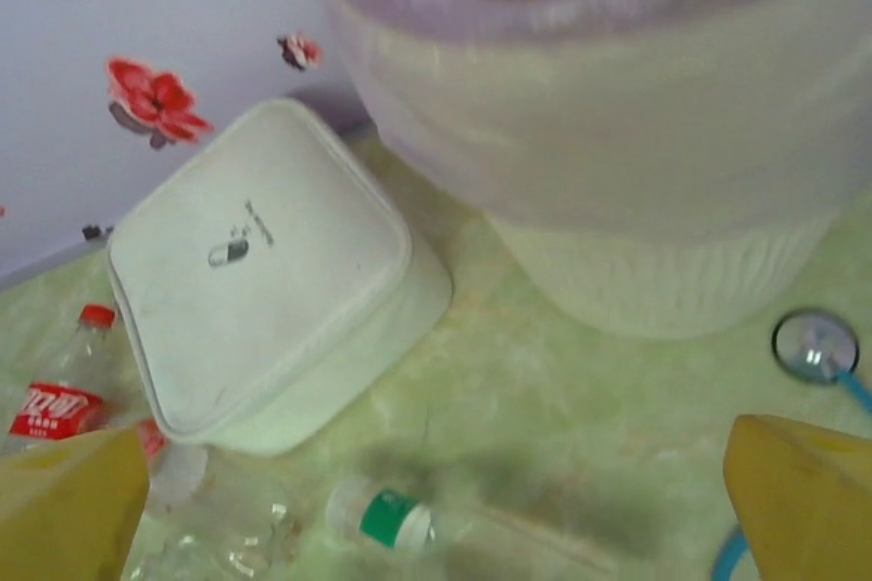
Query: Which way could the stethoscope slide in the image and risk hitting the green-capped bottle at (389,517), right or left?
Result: left
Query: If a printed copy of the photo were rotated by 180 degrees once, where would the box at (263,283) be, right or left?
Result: right
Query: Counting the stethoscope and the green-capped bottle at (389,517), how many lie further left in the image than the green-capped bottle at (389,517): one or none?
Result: none
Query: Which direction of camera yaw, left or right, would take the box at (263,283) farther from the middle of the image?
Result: right
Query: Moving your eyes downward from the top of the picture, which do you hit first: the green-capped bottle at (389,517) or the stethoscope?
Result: the stethoscope
